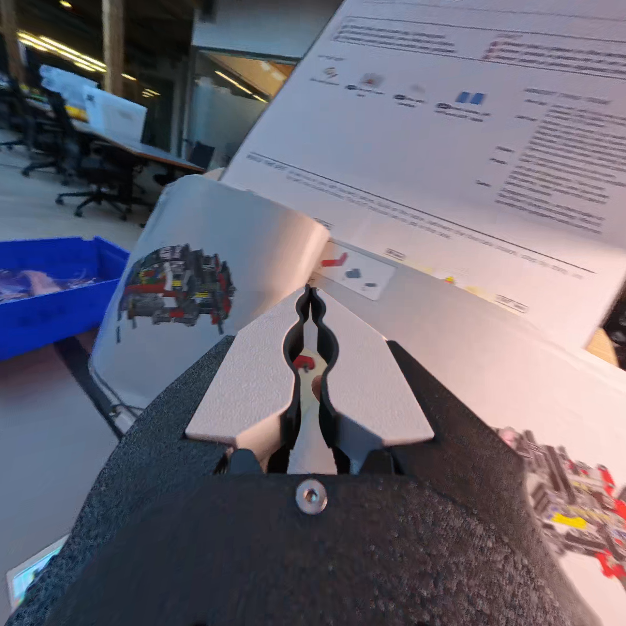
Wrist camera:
The scene depth at the curled booklet page at pixel (210, 244) is 20 centimeters.
The spot at (446, 331) is farther from the camera than the spot at (222, 420) by 8 centimeters.
From where the picture was taken, the spot at (465, 246) is about 17 centimeters away.
